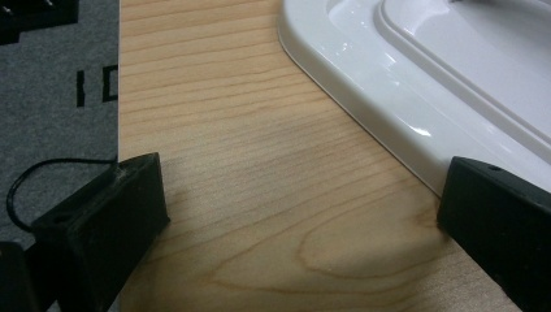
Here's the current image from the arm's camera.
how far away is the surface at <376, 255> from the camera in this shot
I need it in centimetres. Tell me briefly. Somewhere near 9.4 cm.
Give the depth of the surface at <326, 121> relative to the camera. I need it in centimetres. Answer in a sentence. The camera is 11.6 cm from the surface at <326, 121>.
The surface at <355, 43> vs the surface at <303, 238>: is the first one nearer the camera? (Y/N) N
